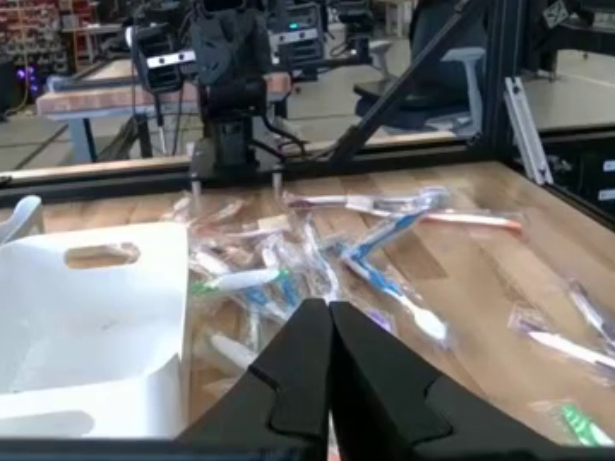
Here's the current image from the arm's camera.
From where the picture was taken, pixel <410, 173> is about 743 millimeters away.
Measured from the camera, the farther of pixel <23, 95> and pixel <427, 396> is pixel <23, 95>.
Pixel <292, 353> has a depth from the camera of 80 millimeters.
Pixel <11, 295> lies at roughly 390 millimeters from the camera.
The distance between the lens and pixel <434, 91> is 2388 millimeters.
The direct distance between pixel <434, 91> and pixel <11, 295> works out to 2226 millimeters.
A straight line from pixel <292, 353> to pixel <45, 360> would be 377 millimeters long.
